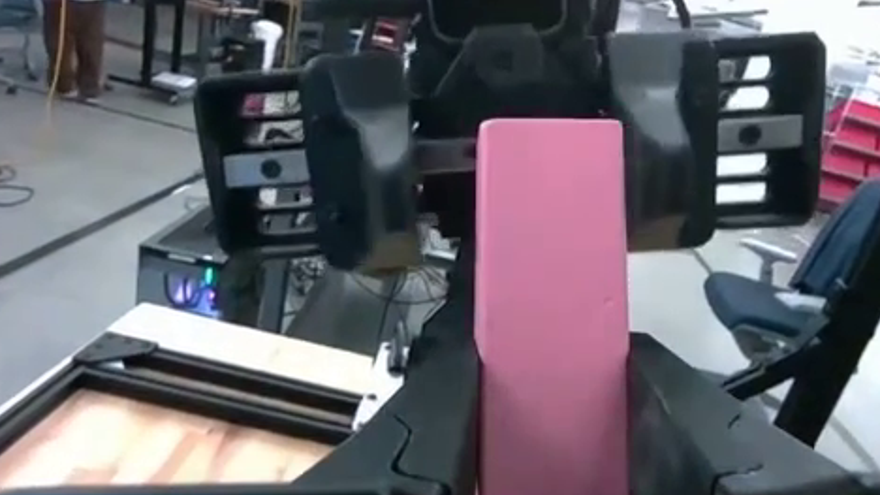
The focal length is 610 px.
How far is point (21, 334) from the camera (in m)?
2.033
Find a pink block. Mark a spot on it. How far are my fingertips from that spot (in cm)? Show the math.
Where the fingertips would meet: at (543, 367), depth ≈ 11.0 cm
Pink block: at (550, 332), depth ≈ 9.6 cm
Forward = object depth − fingertip depth = 9.6 − 11.0 = -1.4 cm
Right of the fingertips ≈ 0.0 cm
Down from the fingertips ≈ -0.8 cm
Distance = √(forward² + right² + down²) = √((-1.4)² + 0.0² + (-0.8)²) = 1.6 cm
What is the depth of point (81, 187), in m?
3.257
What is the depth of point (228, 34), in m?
5.112
